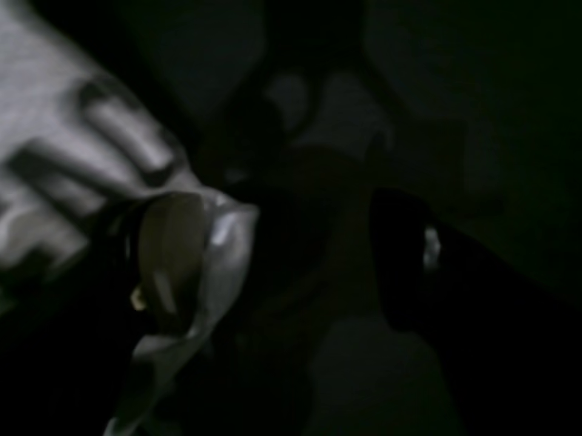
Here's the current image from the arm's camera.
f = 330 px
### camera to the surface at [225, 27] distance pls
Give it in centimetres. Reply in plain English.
From the lens, the surface at [225, 27] is about 11.9 centimetres away.

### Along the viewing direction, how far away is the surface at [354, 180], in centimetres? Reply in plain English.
The surface at [354, 180] lies at roughly 12.8 centimetres from the camera.

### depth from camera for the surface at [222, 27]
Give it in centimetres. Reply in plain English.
The camera is separated from the surface at [222, 27] by 11.9 centimetres.

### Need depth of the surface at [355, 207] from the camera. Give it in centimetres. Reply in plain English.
Relative to the camera, the surface at [355, 207] sits at a depth of 13.0 centimetres.

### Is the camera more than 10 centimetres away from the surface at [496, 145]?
Yep

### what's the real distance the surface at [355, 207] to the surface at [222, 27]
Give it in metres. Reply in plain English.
The distance of the surface at [355, 207] from the surface at [222, 27] is about 0.083 metres.

